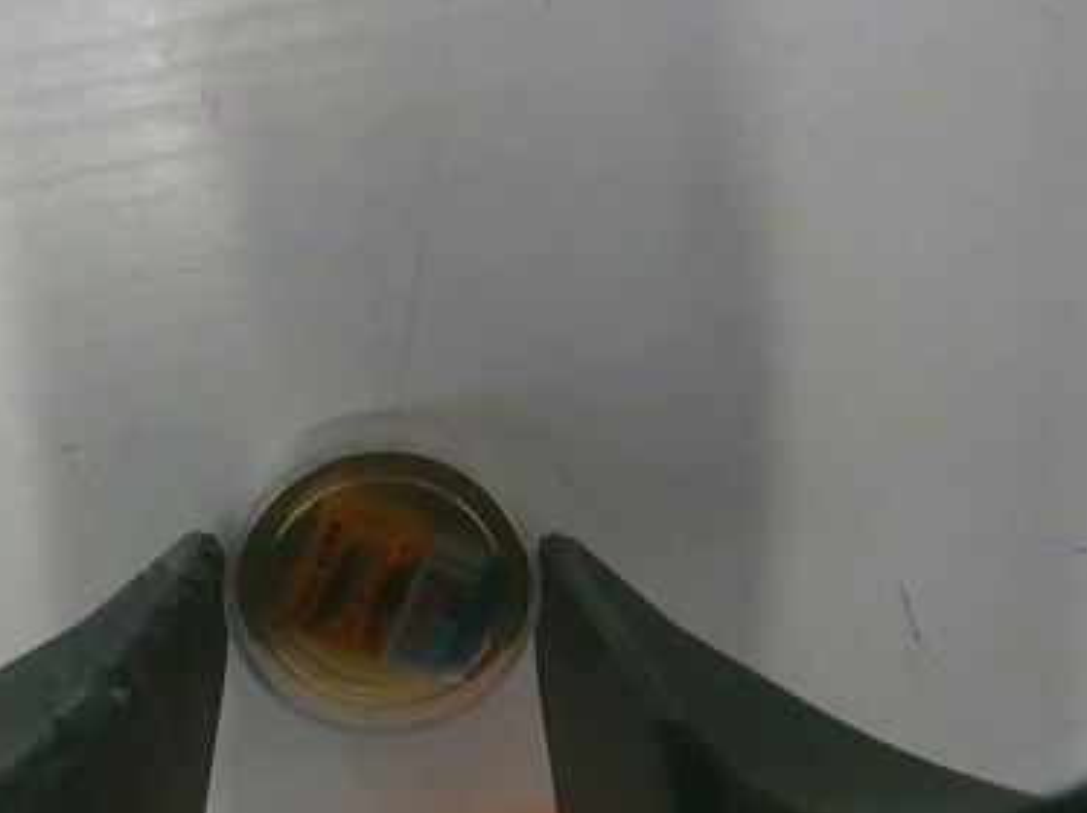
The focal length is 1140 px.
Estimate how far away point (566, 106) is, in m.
0.14
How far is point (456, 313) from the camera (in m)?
0.14
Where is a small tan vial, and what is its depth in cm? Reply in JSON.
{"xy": [383, 569], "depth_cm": 13.7}
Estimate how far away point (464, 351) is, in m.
0.15
